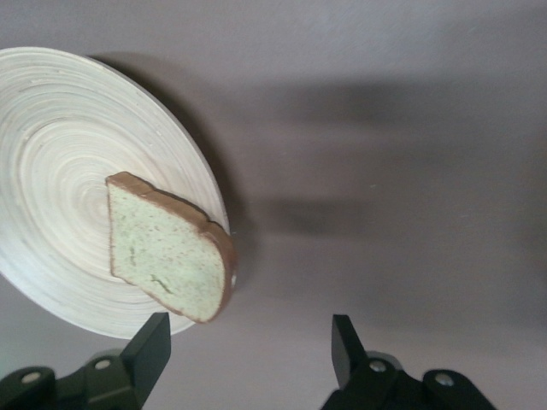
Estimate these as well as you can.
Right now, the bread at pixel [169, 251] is 16.2cm from the gripper tips.
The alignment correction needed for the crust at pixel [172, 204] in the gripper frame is 7.8cm to the left and 4.6cm up.
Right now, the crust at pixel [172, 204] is 16.1cm from the gripper tips.
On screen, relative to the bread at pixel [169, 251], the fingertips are lower.
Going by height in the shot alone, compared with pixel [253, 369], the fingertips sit higher.
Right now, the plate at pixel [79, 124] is 26.0cm from the gripper tips.
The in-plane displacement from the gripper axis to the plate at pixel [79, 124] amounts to 17.0cm to the left and 11.9cm up.
